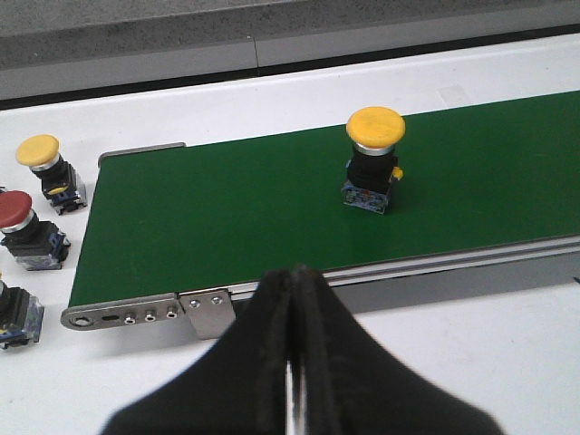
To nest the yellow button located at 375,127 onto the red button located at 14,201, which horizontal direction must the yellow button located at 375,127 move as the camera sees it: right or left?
left
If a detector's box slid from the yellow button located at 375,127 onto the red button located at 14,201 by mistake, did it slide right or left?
left
